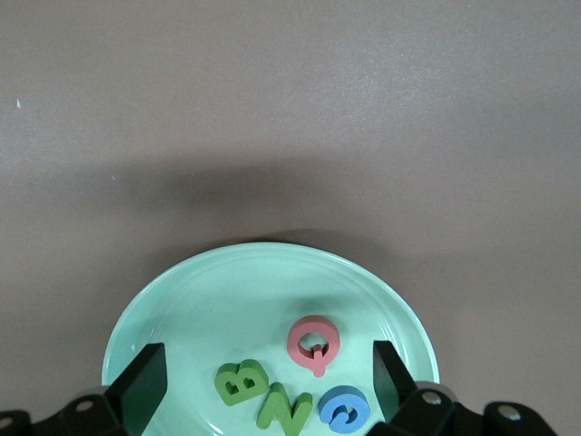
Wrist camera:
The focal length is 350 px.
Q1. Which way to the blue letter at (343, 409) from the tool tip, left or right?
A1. right

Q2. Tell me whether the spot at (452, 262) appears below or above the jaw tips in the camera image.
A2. above

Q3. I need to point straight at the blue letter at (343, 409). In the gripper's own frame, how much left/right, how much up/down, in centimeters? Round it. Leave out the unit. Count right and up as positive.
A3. 4, -7

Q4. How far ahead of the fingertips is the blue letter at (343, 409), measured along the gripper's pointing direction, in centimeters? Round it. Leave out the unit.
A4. 6

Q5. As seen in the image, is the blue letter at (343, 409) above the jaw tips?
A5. no

